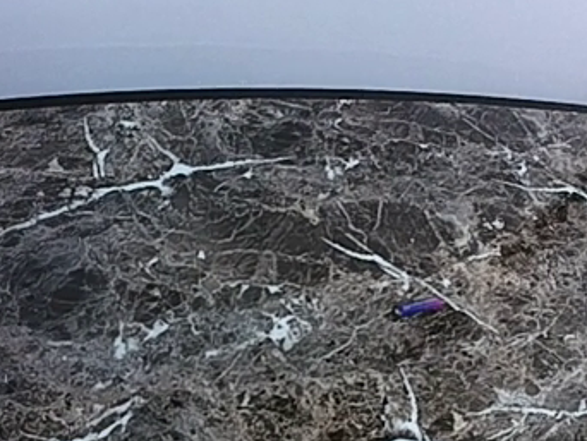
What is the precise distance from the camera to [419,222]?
0.53m

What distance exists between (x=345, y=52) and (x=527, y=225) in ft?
0.85

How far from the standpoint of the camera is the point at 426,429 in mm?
406

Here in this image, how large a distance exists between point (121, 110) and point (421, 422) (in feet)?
1.20

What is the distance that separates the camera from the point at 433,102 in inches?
25.70

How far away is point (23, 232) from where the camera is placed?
407 mm

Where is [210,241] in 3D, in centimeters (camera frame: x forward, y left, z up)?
(45.1, 6.4, -1.6)

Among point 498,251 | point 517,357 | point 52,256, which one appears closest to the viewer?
point 52,256

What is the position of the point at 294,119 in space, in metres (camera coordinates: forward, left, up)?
(0.564, -0.001, 0.098)

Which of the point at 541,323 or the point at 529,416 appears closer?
the point at 529,416

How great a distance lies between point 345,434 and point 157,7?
37.9cm

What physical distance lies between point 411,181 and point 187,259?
0.24 m

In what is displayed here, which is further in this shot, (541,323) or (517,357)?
(541,323)

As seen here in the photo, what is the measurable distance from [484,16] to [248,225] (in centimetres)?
36.6

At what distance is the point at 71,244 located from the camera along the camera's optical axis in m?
0.41

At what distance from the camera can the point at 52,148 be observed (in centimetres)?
46.2

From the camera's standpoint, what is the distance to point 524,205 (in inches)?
23.33

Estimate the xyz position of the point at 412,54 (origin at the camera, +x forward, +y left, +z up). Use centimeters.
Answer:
(62.3, -13.1, 18.3)

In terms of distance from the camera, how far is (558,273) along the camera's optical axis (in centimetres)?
54.8

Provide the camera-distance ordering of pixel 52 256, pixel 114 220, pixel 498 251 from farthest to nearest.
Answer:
pixel 498 251 → pixel 114 220 → pixel 52 256

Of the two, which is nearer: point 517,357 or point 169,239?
point 169,239

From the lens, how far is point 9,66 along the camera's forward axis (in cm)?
47.2

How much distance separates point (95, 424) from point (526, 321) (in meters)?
0.37
